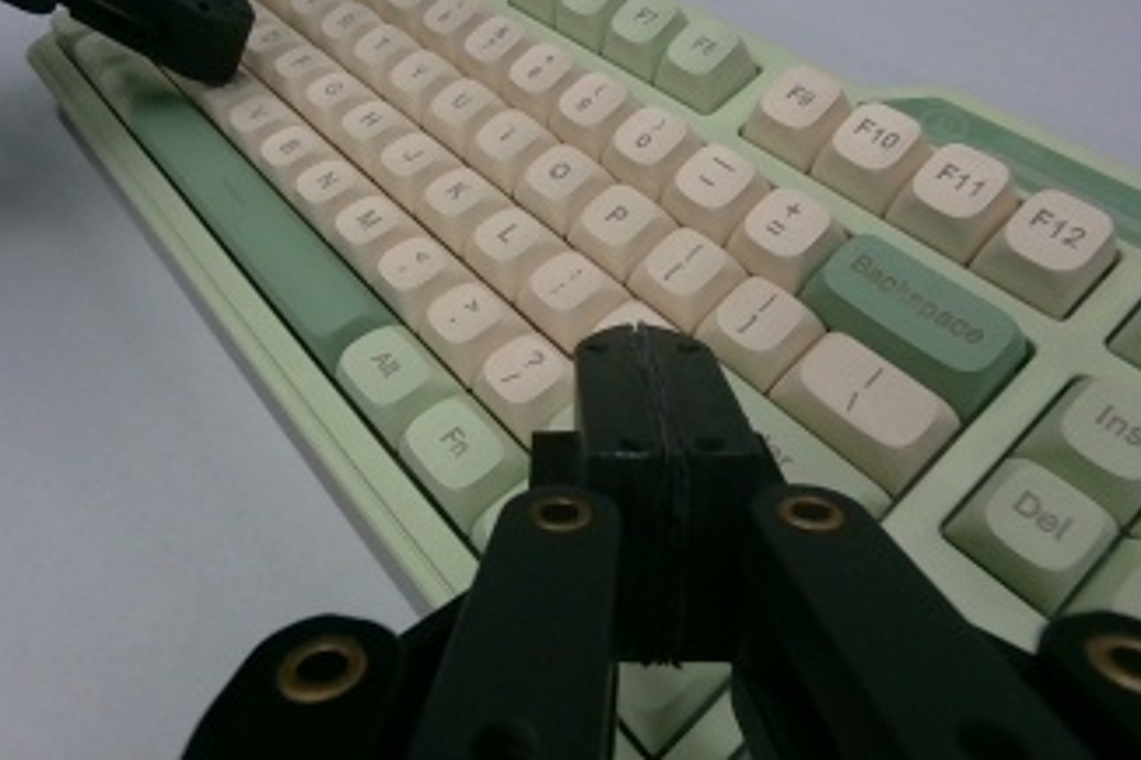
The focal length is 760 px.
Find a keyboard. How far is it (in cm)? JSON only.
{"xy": [505, 159], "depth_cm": 17.4}
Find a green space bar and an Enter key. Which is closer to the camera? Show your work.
Green space bar: at (309, 285), depth ≈ 16.4 cm
Enter key: at (883, 299), depth ≈ 13.5 cm
Depths: 13.5 < 16.4
Closer to the camera: Enter key
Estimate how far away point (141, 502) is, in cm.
17.2
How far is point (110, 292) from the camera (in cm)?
21.2
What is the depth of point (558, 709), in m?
0.049
